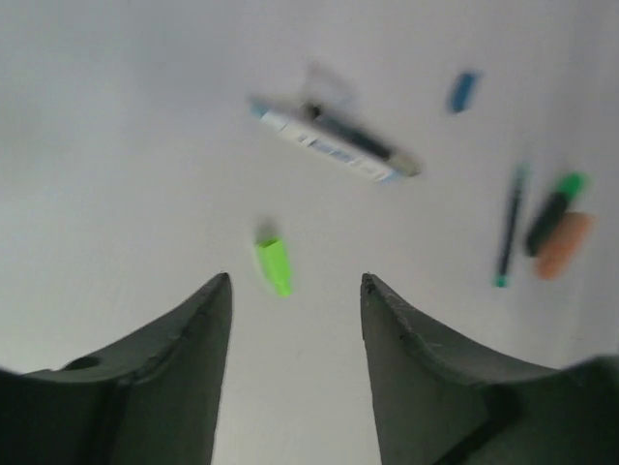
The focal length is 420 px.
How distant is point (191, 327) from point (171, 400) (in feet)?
0.067

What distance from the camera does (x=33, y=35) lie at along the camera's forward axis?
16.8 cm

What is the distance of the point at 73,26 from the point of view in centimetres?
17.5

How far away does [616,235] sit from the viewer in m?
0.561

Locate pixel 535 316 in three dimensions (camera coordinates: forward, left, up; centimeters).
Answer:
(45.8, -24.7, -9.2)

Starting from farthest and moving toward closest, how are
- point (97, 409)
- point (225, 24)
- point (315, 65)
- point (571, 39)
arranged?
point (571, 39), point (315, 65), point (225, 24), point (97, 409)

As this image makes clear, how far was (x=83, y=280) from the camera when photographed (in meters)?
0.192

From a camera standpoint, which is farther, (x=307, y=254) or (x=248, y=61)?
(x=307, y=254)

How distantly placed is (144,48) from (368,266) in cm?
19.4

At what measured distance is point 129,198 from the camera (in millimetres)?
199

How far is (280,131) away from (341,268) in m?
0.102

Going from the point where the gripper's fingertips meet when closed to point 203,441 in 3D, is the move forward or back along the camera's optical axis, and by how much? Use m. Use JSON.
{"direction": "back", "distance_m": 0.048}

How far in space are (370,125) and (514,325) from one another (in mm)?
285

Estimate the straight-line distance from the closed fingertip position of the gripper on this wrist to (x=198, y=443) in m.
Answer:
0.065

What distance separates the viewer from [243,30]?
21.9cm

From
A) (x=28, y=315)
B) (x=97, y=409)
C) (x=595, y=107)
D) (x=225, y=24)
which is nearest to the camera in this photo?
(x=97, y=409)

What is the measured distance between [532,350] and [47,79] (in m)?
0.506

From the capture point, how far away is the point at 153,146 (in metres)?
0.202

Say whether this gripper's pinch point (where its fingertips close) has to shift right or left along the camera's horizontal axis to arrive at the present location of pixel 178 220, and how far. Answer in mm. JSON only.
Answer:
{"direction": "left", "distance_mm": 63}

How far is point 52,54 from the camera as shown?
173 millimetres

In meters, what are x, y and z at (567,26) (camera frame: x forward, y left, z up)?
(0.411, -0.253, 0.202)

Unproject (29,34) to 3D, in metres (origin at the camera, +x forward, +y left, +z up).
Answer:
(0.167, 0.115, 0.081)

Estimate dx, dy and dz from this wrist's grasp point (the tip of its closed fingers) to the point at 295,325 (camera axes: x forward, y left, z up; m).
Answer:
(0.119, 0.004, -0.041)

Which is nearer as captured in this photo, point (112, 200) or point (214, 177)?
point (112, 200)

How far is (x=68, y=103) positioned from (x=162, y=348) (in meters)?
0.147

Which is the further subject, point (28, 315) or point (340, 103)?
point (340, 103)

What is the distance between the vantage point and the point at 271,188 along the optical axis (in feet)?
0.798
